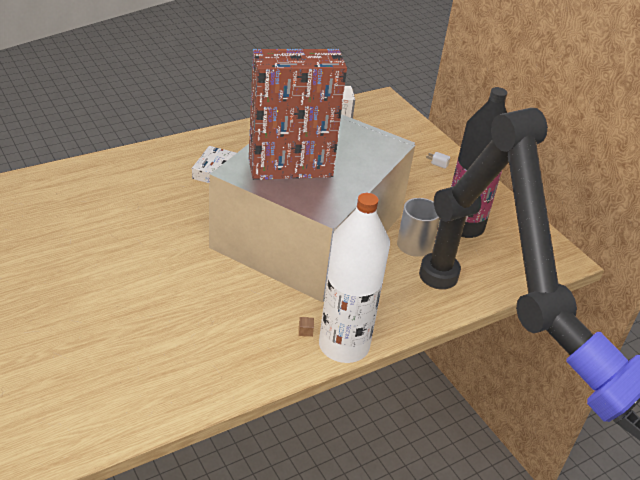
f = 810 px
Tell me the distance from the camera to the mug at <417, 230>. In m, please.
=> 1.54 metres
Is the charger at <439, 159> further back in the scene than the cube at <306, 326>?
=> Yes
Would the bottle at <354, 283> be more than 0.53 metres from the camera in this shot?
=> Yes
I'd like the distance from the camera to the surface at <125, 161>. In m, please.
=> 1.73 metres
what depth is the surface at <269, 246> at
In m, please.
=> 1.45 metres
